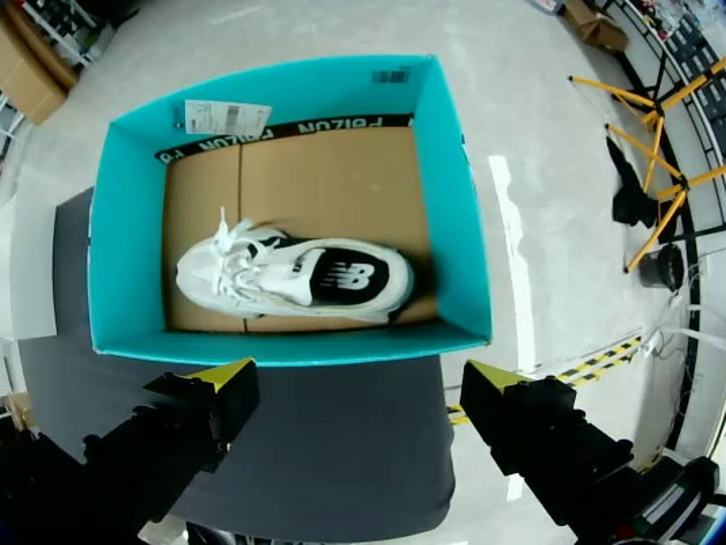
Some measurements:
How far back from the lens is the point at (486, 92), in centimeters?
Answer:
119.0
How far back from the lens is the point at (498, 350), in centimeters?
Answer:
113.3
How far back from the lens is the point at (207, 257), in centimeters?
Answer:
29.2
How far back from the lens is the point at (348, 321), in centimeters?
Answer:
35.4
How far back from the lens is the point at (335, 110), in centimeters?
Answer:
32.1
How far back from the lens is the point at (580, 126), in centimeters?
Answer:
119.0
